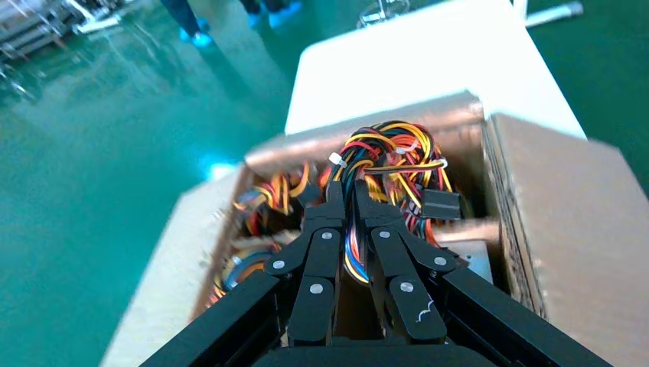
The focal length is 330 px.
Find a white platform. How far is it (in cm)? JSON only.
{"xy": [456, 47], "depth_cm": 80.2}
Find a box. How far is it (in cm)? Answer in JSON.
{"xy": [559, 223], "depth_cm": 22.3}
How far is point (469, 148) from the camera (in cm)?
31.2
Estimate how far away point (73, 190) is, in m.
2.288
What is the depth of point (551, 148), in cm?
27.1
